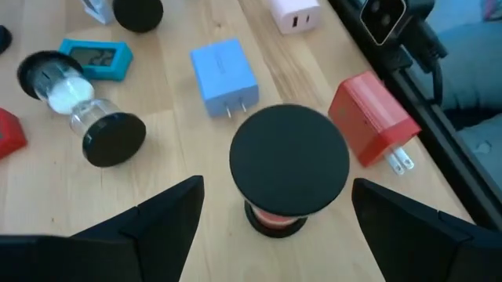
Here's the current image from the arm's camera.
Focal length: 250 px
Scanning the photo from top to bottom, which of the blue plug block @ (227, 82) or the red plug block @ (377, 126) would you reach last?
the red plug block
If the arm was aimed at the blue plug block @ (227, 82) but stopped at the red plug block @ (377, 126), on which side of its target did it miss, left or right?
right
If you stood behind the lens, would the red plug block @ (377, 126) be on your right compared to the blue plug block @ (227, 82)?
yes
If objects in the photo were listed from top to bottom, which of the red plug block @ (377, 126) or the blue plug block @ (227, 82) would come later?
the red plug block
